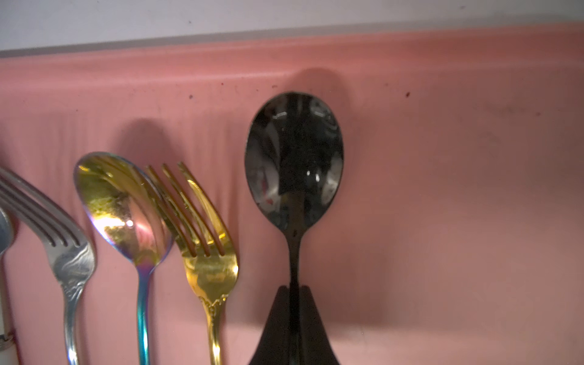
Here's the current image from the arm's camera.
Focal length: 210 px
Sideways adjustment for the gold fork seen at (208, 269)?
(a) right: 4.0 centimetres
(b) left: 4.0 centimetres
b

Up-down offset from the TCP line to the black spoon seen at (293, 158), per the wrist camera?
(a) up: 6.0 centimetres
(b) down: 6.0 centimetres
a

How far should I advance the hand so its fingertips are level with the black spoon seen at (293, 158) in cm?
1.1 centimetres

